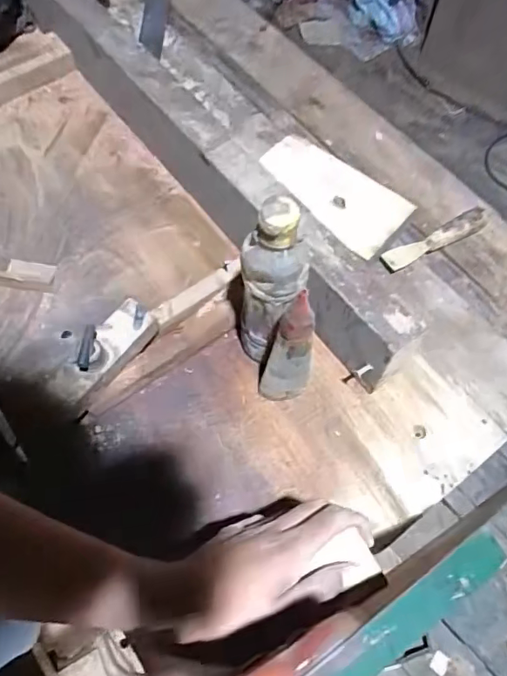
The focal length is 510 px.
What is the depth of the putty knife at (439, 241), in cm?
60.9
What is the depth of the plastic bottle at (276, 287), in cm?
46.1
